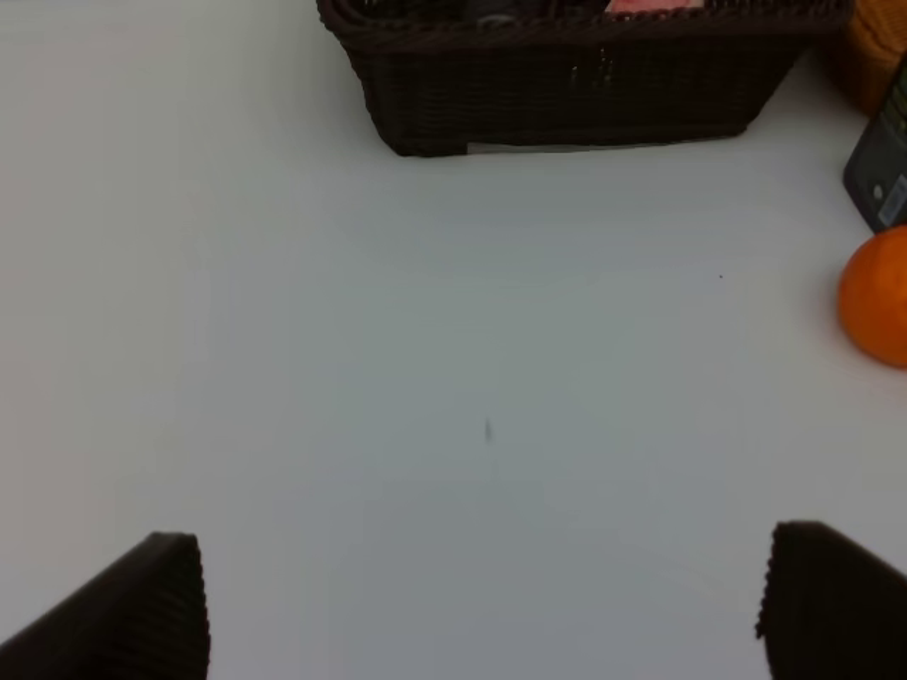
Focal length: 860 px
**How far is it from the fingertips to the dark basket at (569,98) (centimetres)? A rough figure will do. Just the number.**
43

